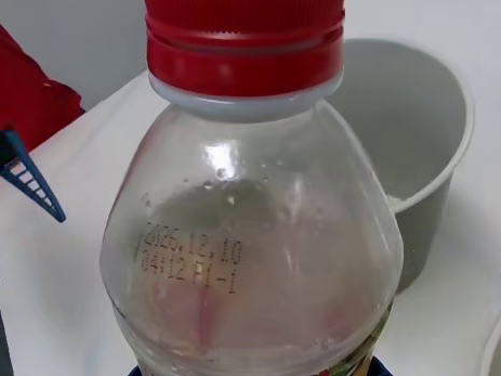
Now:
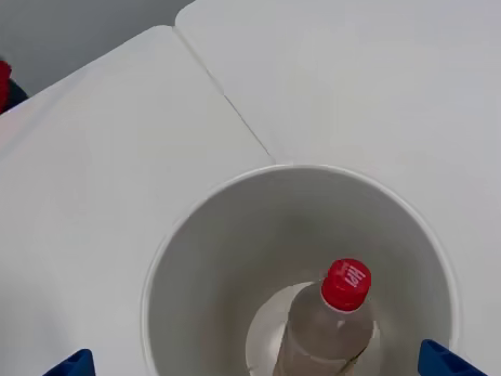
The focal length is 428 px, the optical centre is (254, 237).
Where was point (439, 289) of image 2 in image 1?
[456, 95]
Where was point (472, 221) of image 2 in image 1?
[495, 119]
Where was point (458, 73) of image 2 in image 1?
[467, 14]
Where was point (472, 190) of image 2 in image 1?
[492, 96]
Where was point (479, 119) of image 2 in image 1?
[491, 44]
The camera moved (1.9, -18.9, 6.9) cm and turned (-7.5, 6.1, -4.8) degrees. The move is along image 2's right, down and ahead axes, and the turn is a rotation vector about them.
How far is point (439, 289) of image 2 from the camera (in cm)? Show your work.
Same point in image 1: (456, 95)
Lens distortion: small
Corrected for the turn = (456, 95) rotated by (7.5, -6.1, 4.8) degrees = (425, 54)
Disparity in y = 54 − 289 = -235 px
Pixels from centre = 54 − 237 = -183 px
Depth = (focal length × move down − pixels from centre × move ahead) ÷ disparity = (428 × (-18.9) − (-183) × 6.9) ÷ (-235) = (-8089.2 − (-1262.7)) ÷ (-235) = -6826.5 ÷ (-235) = 29.0 cm
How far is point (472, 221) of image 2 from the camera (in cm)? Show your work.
Same point in image 1: (495, 119)
Lens distortion: small
Corrected for the turn = (495, 119) rotated by (7.5, -6.1, 4.8) degrees = (458, 83)
Disparity in y = 83 − 221 = -138 px
Pixels from centre = 83 − 237 = -154 px
Depth = (focal length × move down − pixels from centre × move ahead) ÷ disparity = (428 × (-18.9) − (-154) × 6.9) ÷ (-138) = (-8089.2 − (-1062.6)) ÷ (-138) = -7026.6 ÷ (-138) = 50.9 cm
